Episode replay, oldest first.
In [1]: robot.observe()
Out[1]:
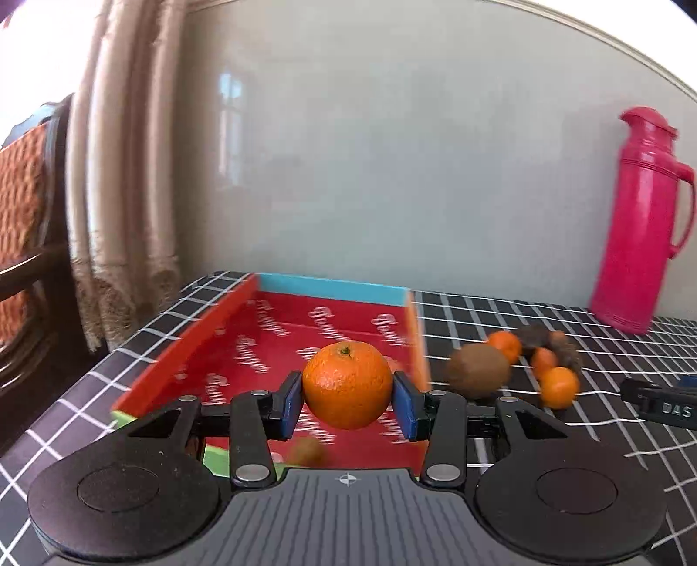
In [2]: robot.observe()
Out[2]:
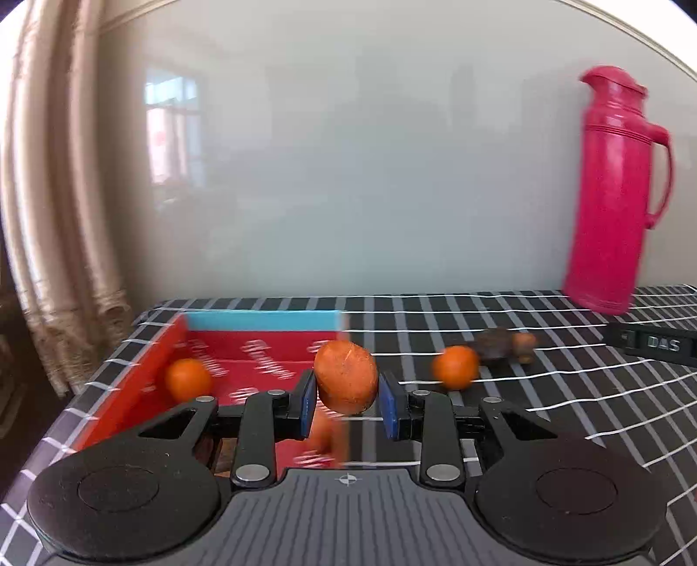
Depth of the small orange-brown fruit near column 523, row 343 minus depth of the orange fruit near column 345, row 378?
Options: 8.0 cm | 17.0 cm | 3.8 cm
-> 17.0 cm
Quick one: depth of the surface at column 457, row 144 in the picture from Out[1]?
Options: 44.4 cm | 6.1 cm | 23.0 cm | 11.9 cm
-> 44.4 cm
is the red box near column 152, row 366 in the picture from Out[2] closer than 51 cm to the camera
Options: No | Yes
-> Yes
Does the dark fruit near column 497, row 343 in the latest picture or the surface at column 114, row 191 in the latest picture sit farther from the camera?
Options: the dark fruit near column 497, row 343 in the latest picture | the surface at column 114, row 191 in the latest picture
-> the surface at column 114, row 191 in the latest picture
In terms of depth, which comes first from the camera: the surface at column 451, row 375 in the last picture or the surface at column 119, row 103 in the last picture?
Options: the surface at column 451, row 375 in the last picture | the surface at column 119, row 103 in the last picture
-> the surface at column 451, row 375 in the last picture
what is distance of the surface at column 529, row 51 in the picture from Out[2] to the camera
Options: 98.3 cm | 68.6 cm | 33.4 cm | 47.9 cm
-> 33.4 cm
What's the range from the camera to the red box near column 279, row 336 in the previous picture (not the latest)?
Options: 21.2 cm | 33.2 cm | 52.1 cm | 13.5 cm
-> 33.2 cm
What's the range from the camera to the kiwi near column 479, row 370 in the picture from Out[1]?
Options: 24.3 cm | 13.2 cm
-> 24.3 cm
